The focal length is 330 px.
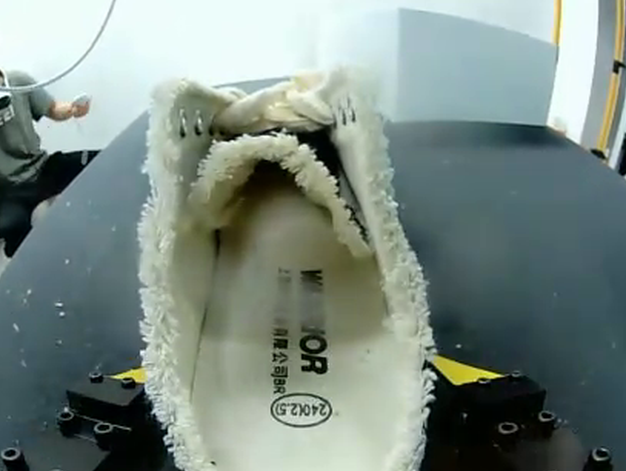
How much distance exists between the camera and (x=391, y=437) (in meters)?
0.069

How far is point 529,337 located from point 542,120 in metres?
0.444

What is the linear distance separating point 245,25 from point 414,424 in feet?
5.078

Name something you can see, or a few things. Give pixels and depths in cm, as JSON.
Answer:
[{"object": "shoe", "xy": [277, 297], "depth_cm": 11.5}, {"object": "cream insole", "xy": [285, 373], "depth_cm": 9.1}]

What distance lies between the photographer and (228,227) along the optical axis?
136 mm

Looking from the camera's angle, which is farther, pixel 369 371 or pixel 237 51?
pixel 237 51

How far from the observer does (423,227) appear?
0.646ft

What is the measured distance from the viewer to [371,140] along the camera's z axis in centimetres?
9.9

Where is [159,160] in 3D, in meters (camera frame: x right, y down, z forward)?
(-0.044, -0.022, 0.084)

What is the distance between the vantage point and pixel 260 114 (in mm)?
150

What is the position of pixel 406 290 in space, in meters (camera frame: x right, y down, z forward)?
(0.027, 0.015, 0.089)

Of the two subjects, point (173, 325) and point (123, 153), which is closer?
point (173, 325)

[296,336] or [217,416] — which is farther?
[296,336]

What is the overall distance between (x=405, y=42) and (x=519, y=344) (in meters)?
0.320

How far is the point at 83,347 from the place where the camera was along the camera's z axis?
127 millimetres

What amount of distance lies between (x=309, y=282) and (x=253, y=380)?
44 millimetres

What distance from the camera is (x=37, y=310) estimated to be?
14.4 cm

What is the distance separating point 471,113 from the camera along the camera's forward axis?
14.62 inches
